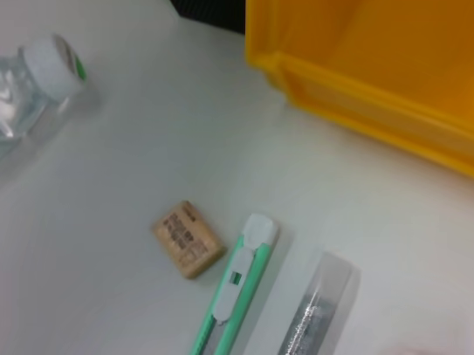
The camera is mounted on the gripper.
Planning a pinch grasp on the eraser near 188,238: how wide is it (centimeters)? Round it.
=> Approx. 2 cm
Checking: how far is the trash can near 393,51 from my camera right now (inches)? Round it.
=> Approx. 11 in
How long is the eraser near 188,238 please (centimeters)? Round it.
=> Approx. 3 cm
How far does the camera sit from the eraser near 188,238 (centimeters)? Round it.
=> Approx. 25 cm
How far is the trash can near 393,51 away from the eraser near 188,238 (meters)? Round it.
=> Approx. 0.14 m
